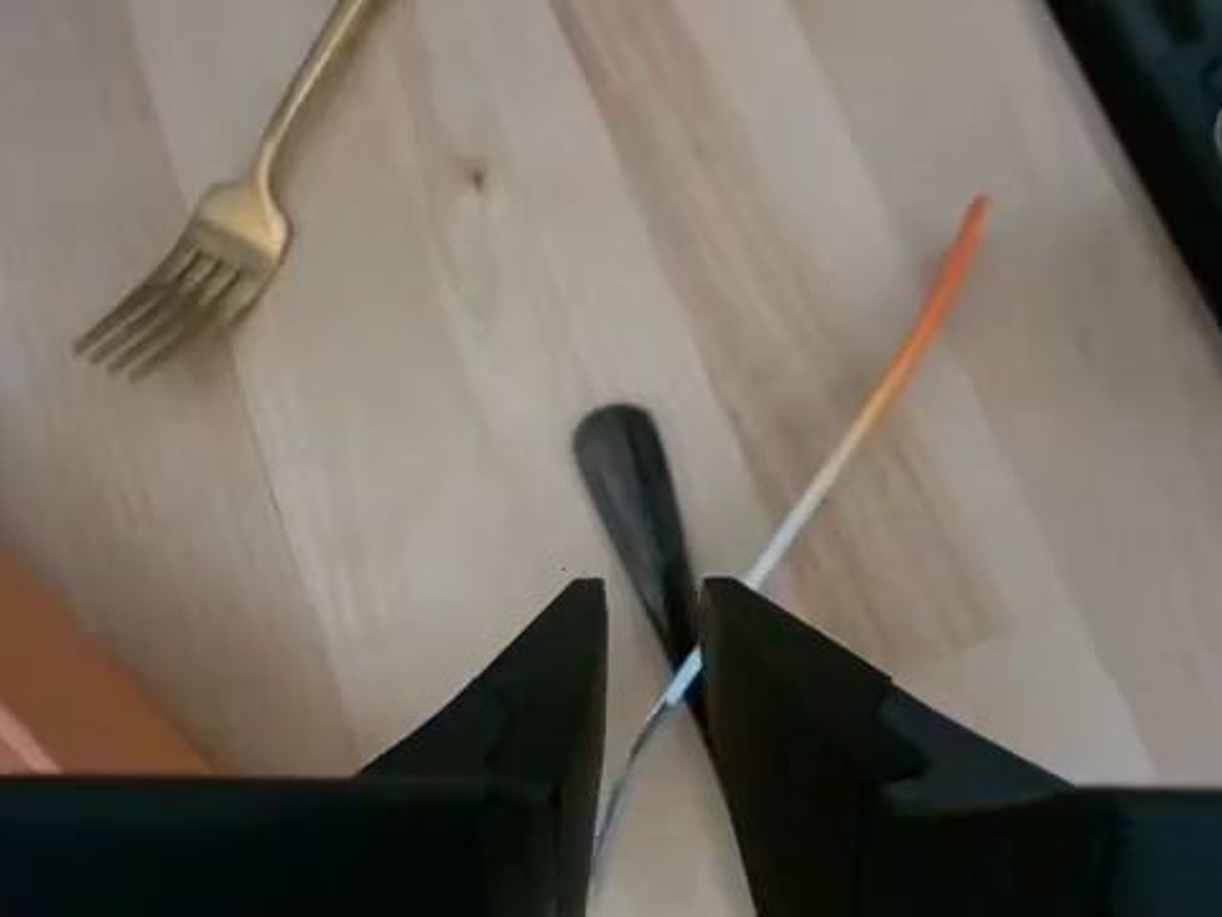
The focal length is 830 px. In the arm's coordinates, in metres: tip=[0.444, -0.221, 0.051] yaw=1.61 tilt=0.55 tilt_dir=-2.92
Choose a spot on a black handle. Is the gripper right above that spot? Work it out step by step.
Black handle: pixel (627, 497)
Where the gripper would land: (657, 616)
Offset right in the image: about -0.005 m
Offset up in the image: about 0.023 m
Image right, in the arm's axes = (cos(yaw), sin(yaw)) = (cos(1.61), sin(1.61)) = (-0.039, 0.999)
Image up, in the arm's axes = (-sin(yaw), cos(yaw)) = (-0.999, -0.039)
Move = offset right * image right + offset up * image up = -0.005 * (-0.039, 0.999) + 0.023 * (-0.999, -0.039) = (-0.023, -0.006) m
Goal = tip + move = (0.444, -0.221) + (-0.023, -0.006) = (0.421, -0.227) m
Distance to move = sqrt((-0.023)^2 + (-0.006)^2) = 0.024 m
Lined up (within 0.02 m)? 0.024 >= 0.02, so no
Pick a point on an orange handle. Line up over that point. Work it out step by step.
Orange handle: pixel (869, 406)
Where the gripper would land: (657, 616)
Offset right in the image: about 0.044 m
Offset up in the image: about 0.040 m
Image right, in the arm's axes = (cos(yaw), sin(yaw)) = (cos(1.61), sin(1.61)) = (-0.039, 0.999)
Image up, in the arm's axes = (-sin(yaw), cos(yaw)) = (-0.999, -0.039)
Move = offset right * image right + offset up * image up = 0.044 * (-0.039, 0.999) + 0.040 * (-0.999, -0.039) = (-0.042, 0.042) m
Goal = tip + move = (0.444, -0.221) + (-0.042, 0.042) = (0.402, -0.179) m
Distance to move = sqrt((-0.042)^2 + 0.042^2) = 0.059 m
Lined up before moving (within 0.02 m)? 0.059 >= 0.02, so no
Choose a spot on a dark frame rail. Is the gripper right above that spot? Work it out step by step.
Dark frame rail: pixel (1192, 189)
Where the gripper would land: (657, 616)
Offset right in the image: about 0.106 m
Offset up in the image: about 0.080 m
Image right, in the arm's axes = (cos(yaw), sin(yaw)) = (cos(1.61), sin(1.61)) = (-0.039, 0.999)
Image up, in the arm's axes = (-sin(yaw), cos(yaw)) = (-0.999, -0.039)
Move = offset right * image right + offset up * image up = 0.106 * (-0.039, 0.999) + 0.080 * (-0.999, -0.039) = (-0.084, 0.103) m
Goal = tip + move = (0.444, -0.221) + (-0.084, 0.103) = (0.360, -0.118) m
Distance to move = sqrt((-0.084)^2 + 0.103^2) = 0.133 m
Lined up (within 0.02 m)? 0.133 >= 0.02, so no
